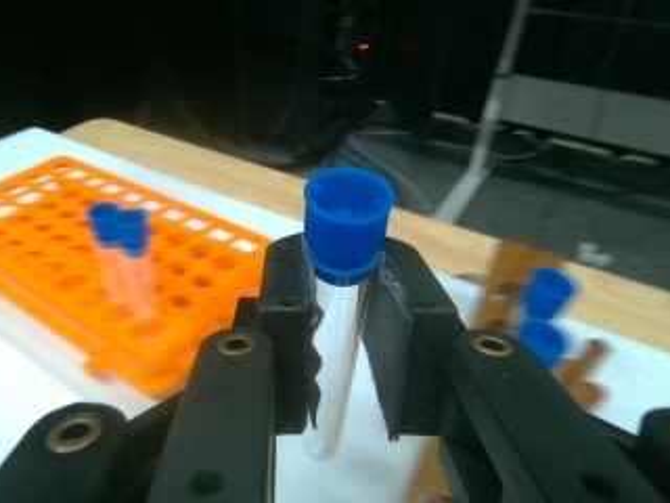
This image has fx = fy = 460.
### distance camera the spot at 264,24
Around 140.6 cm.

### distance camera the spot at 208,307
Around 26.1 cm.

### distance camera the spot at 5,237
Around 29.6 cm.

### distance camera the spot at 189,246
Around 30.1 cm.

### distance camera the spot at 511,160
Around 186.3 cm.

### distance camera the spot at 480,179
Around 171.0 cm.

